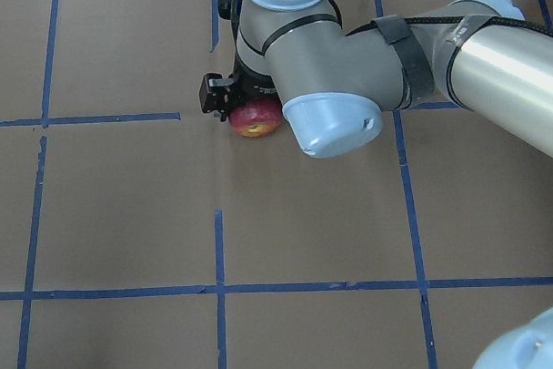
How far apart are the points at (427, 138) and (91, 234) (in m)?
0.47
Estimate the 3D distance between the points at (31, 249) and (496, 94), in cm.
59.2
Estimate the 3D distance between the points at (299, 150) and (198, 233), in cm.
17.6
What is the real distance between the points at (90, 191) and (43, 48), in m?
0.24
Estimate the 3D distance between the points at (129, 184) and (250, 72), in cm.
25.2
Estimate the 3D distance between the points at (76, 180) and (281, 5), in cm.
42.4
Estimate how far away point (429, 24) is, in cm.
55.3
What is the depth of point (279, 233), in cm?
80.8
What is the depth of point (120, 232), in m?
0.82
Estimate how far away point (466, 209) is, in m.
0.81
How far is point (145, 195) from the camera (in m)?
0.84
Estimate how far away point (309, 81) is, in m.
0.54
